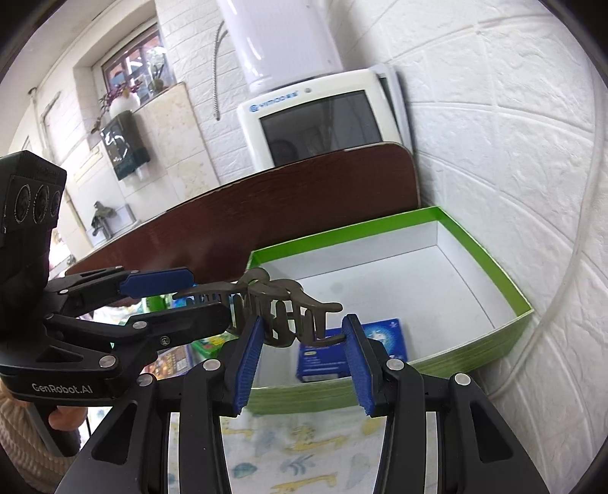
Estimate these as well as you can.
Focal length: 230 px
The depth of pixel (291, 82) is 280 mm.
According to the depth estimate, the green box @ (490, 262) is 181 mm from the camera.
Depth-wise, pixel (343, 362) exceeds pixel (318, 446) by 48 mm.
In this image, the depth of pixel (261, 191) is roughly 289 mm.
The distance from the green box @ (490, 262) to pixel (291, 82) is 355 mm.
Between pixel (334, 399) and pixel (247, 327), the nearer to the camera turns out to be pixel (247, 327).
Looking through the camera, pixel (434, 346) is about 203 mm away.
